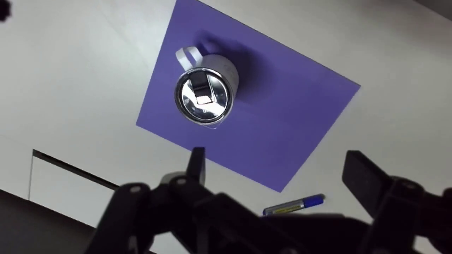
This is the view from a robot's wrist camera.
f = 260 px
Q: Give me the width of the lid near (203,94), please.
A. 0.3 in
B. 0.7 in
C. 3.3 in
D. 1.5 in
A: C
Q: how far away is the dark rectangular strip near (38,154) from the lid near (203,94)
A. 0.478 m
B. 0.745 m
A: A
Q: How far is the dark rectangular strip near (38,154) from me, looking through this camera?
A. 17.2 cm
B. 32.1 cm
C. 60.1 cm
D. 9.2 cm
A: C
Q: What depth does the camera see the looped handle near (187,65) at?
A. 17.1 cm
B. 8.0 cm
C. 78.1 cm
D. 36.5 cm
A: D
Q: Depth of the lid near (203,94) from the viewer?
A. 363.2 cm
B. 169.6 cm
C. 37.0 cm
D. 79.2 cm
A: C
